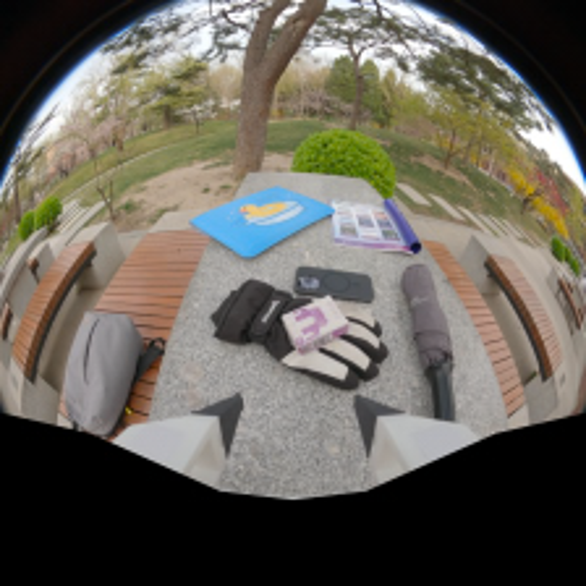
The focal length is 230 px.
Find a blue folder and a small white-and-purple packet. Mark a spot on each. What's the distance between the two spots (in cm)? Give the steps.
Blue folder: pixel (262, 218), depth ~ 55.0 cm
Small white-and-purple packet: pixel (312, 323), depth ~ 29.2 cm
Difference in the image plane ~ 25.0 cm
Depth difference = 55.0 - 29.2 = 25.8 cm
Straight-line distance = sqrt(difference in the image plane**2 + depth difference**2) = sqrt(25.0**2 + 25.8**2) = 35.9 cm
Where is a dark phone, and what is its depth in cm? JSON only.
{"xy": [333, 283], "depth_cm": 41.6}
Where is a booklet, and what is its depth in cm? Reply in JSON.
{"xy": [370, 226], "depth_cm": 60.0}
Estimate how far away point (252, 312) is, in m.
0.322
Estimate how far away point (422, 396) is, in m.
0.267
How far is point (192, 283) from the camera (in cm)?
41.2
